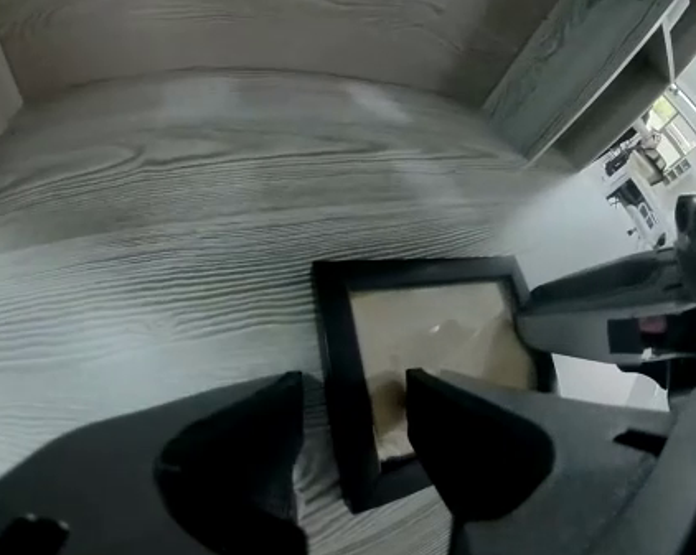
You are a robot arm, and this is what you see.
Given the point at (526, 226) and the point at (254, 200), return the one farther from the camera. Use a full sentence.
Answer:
Between the point at (526, 226) and the point at (254, 200), the greater distance from the camera belongs to the point at (526, 226).
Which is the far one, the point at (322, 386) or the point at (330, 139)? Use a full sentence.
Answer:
In this photo, of the point at (322, 386) and the point at (330, 139), the more distant one is the point at (330, 139).
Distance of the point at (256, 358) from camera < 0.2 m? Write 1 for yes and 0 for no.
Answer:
1
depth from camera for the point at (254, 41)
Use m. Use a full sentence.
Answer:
The estimated depth of the point at (254, 41) from the camera is 0.169 m.
